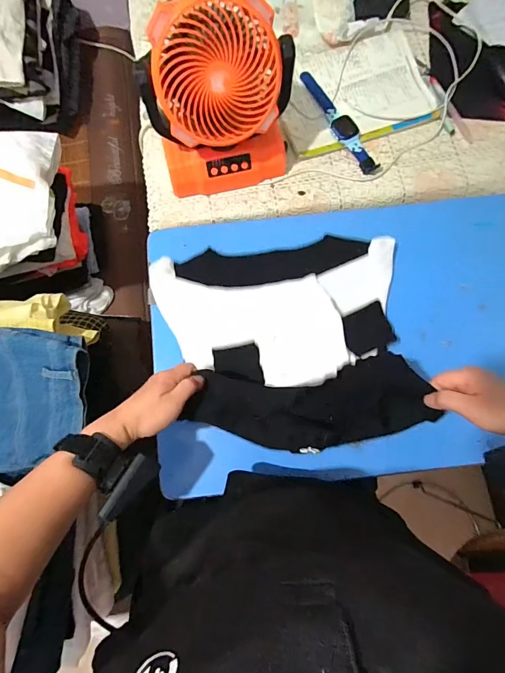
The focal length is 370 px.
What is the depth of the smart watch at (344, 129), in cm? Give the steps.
Endpoints: (307, 71), (372, 174)
True size ~ 20.9 cm
Size in the image = sqrt((372 - 307)**2 + (174 - 71)**2) = 122 px
Depth = focal length * true size / size in the image = 370 * 20.9 / 122 = 63.4 cm
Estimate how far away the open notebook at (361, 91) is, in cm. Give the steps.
Endpoints: (282, 122), (424, 79)
True size ~ 26.0 cm
Size in the image = sqrt((424 - 282)**2 + (122 - 79)**2) = 148 px
Depth = focal length * true size / size in the image = 370 * 26.0 / 148 = 65.0 cm
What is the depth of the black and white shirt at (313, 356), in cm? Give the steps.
Endpoints: (152, 298), (395, 242)
True size ~ 33.1 cm
Size in the image = sqrt((395 - 152)**2 + (298 - 242)**2) = 249 px
Depth = focal length * true size / size in the image = 370 * 33.1 / 249 = 49.2 cm
